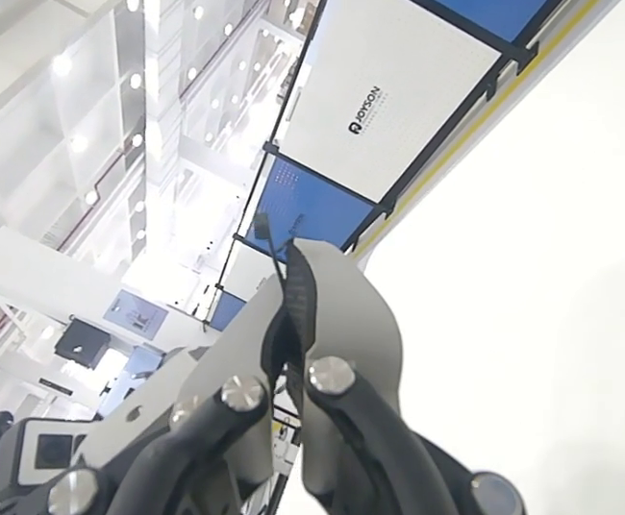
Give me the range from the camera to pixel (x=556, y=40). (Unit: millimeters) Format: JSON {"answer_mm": 2051}
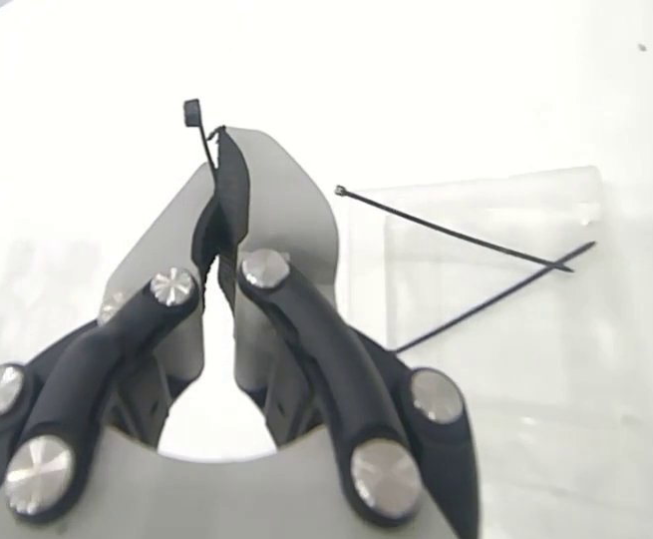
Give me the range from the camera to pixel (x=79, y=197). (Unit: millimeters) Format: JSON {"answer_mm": 381}
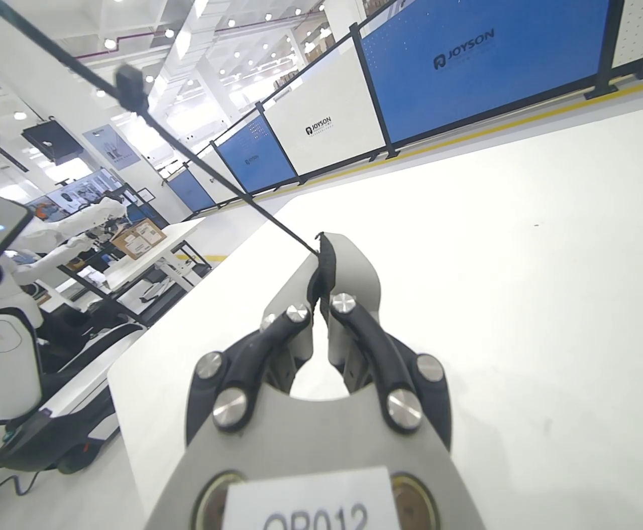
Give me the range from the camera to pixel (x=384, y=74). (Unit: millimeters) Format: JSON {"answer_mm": 1968}
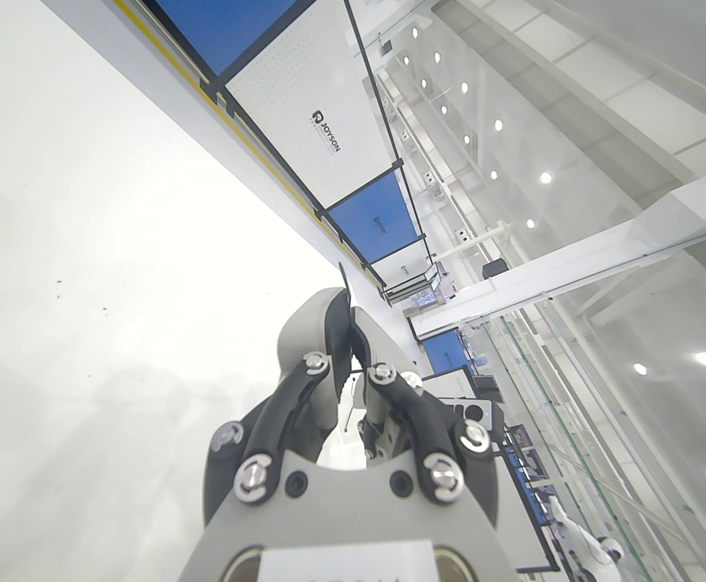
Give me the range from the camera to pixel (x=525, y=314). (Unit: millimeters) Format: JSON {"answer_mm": 4595}
